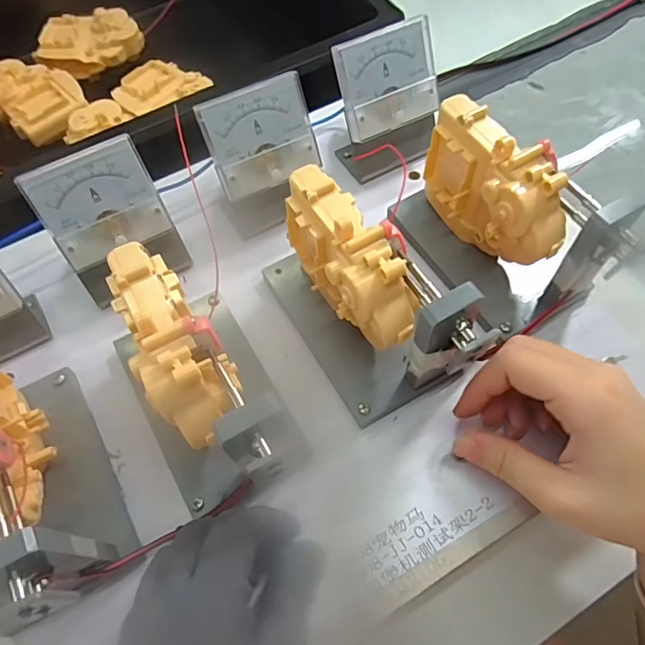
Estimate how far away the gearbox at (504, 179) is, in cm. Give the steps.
Endpoints: (486, 106), (486, 254)
True span: about 8.3 cm
Span in pixels = 254 - 106 = 148 px
Focal length: about 490 px
Depth = focal length * true span / span in pixels = 490 * 8.3 / 148 = 27.5 cm
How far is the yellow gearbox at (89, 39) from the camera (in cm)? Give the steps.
Endpoints: (33, 55), (144, 35)
True span: about 11.2 cm
Span in pixels = sqrt((144 - 33)^2 + (55 - 35)^2) = 113 px
Depth = focal length * true span / span in pixels = 490 * 11.2 / 113 = 48.6 cm
